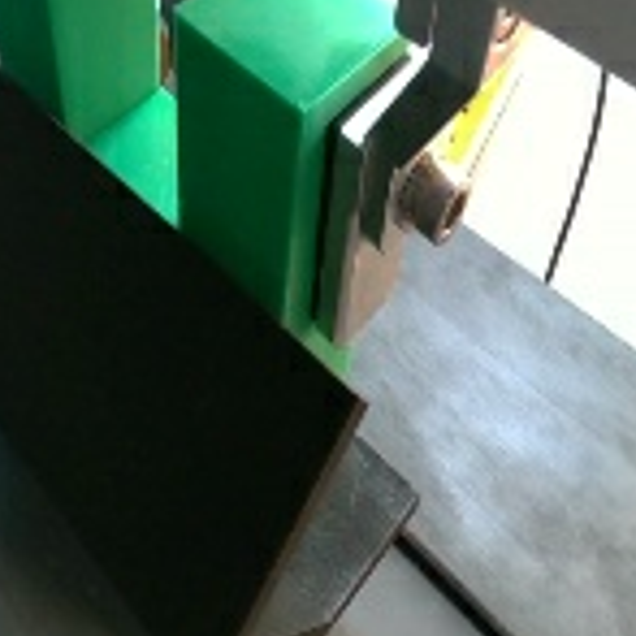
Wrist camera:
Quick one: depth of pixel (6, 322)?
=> About 5.7 inches
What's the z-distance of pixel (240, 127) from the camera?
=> About 4.5 inches
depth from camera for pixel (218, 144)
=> About 4.7 inches
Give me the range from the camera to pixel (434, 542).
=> About 13.3 inches
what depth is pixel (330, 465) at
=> About 4.6 inches
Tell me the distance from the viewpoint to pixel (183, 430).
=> About 4.9 inches
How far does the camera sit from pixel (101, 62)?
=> About 6.2 inches
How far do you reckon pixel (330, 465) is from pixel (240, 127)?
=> About 1.8 inches
